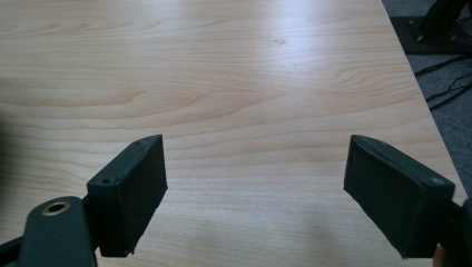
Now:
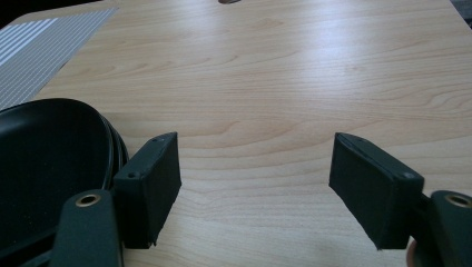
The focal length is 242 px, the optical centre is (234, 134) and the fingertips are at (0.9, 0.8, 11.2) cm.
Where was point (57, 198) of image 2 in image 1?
out of view
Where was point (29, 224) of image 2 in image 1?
out of view
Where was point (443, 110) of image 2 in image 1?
[347, 85]
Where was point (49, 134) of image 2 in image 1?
out of view
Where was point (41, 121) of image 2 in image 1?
out of view
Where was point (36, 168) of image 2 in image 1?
out of view
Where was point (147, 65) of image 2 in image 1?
[58, 26]
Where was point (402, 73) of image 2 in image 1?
[317, 48]
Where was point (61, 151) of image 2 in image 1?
out of view
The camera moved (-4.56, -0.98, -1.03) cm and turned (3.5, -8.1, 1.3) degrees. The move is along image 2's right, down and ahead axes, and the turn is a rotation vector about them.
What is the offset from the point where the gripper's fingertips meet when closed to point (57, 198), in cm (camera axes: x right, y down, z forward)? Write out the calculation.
Same point in image 1: out of view, so can't triangulate
Depth by eye ≈ 17.7 cm
Right of the camera ≈ -13.1 cm
Down from the camera ≈ 4.8 cm
Offset = (right, down, depth) - fingertips = (-13.1, 4.8, 17.7) - (0.9, 0.8, 11.2) = (-14.0, 4.0, 6.5) cm
Between the fingers? no
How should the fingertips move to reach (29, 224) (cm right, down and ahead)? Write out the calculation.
Same point in image 1: out of view, so can't triangulate
Depth by eye ≈ 17.1 cm
Right of the camera = (x - centre x) * depth / focal length = (29 - 234) * 17.1 / 242 = -14.5 cm
Down from the camera = (y - centre y) * depth / focal length = (224 - 134) * 17.1 / 242 = 6.4 cm
Offset = (right, down, depth) - fingertips = (-14.5, 6.4, 17.1) - (0.9, 0.8, 11.2) = (-15.4, 5.6, 5.9) cm
Between the fingers? no
